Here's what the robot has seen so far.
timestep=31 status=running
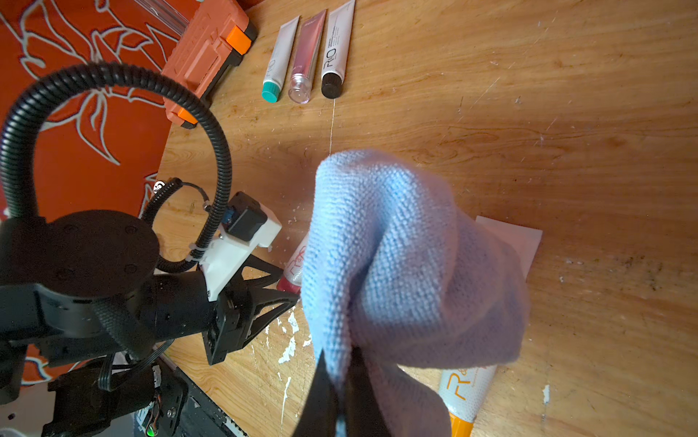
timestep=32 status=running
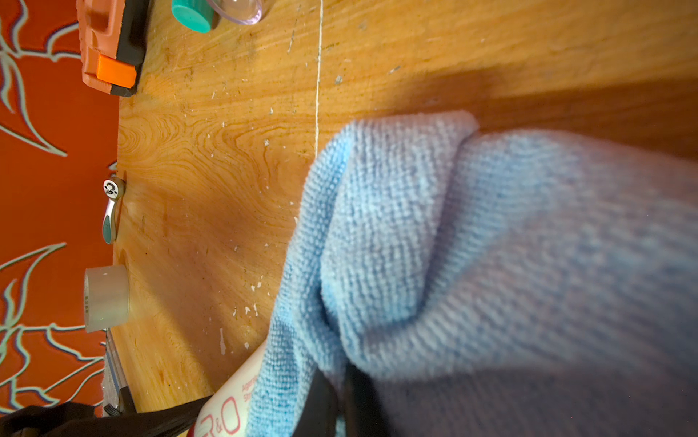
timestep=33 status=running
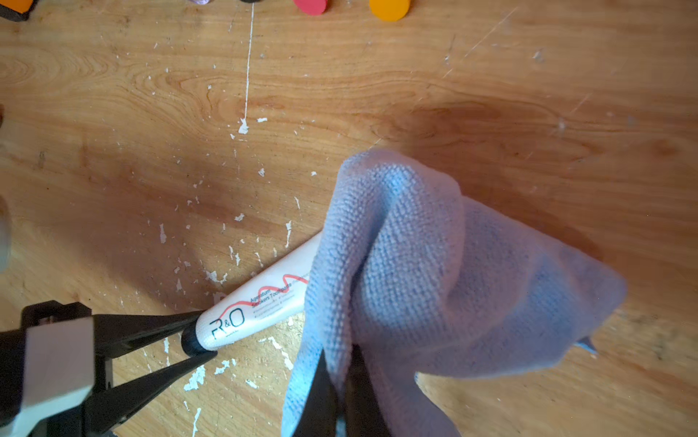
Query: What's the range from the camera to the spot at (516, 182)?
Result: 6.0 inches
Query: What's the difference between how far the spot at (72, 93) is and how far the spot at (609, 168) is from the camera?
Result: 7.0 inches
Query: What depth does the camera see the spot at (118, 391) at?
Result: 6.7 inches
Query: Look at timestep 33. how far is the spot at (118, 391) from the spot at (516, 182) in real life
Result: 11.7 inches
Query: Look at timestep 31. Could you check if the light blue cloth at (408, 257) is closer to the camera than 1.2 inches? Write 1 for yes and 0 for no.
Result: 0
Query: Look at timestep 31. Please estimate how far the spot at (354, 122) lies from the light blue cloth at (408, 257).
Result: 11.4 inches
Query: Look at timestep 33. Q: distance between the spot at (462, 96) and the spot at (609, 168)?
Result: 3.5 inches
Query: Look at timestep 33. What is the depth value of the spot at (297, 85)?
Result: 8.1 inches
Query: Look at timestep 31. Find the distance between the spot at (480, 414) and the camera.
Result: 8.0 inches
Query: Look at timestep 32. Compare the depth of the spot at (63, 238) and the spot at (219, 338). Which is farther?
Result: the spot at (63, 238)
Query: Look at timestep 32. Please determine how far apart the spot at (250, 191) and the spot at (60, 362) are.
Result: 27.4 inches
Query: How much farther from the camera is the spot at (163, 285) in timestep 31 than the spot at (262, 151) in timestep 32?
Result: 2.1 inches
